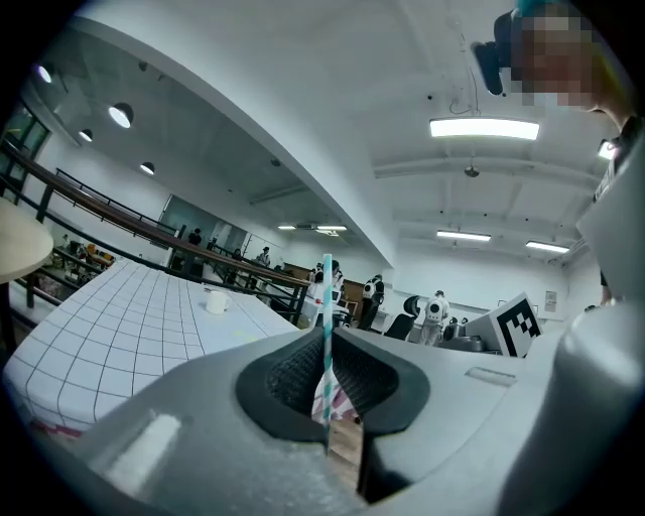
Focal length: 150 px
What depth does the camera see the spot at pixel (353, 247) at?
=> ~465 centimetres.
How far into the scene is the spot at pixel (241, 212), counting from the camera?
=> ~485 centimetres.
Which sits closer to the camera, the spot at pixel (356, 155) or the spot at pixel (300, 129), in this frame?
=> The spot at pixel (300, 129).
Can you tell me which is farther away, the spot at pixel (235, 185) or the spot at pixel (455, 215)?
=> The spot at pixel (235, 185).
